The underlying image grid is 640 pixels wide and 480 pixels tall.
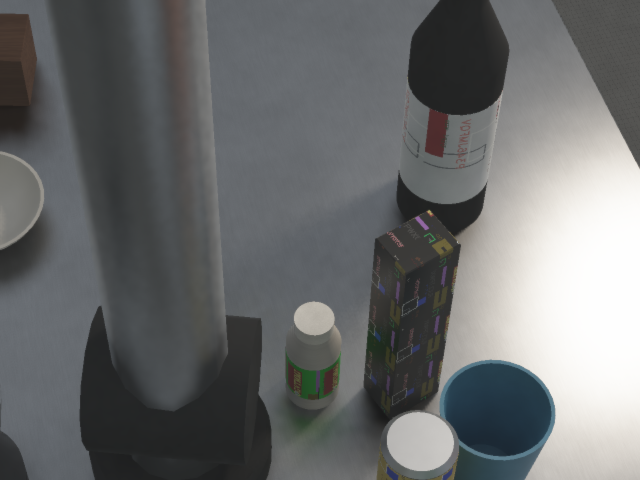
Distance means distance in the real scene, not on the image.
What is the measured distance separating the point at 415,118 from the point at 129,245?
389 mm

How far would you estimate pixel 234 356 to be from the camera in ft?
3.321

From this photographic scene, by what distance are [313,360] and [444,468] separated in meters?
0.163

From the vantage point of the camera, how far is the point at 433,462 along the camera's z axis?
99.0 centimetres

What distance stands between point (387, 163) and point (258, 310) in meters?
0.193

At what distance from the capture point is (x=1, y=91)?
1337 millimetres

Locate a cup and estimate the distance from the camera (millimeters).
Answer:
(497, 419), 1122 millimeters

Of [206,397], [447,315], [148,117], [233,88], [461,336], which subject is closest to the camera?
[148,117]

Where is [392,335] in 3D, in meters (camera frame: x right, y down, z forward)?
(0.052, 0.069, 1.078)

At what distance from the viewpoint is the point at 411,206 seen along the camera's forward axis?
1.264 metres

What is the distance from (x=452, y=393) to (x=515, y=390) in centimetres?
4.9

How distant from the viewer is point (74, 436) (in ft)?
3.769

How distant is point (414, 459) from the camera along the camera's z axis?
99.1 cm

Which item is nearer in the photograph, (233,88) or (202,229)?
(202,229)

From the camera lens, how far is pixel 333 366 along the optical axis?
1.129 m

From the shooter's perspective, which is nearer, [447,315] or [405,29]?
[447,315]

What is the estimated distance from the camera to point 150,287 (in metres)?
0.887

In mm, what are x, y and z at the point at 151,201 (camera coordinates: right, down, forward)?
(-92, -21, 819)
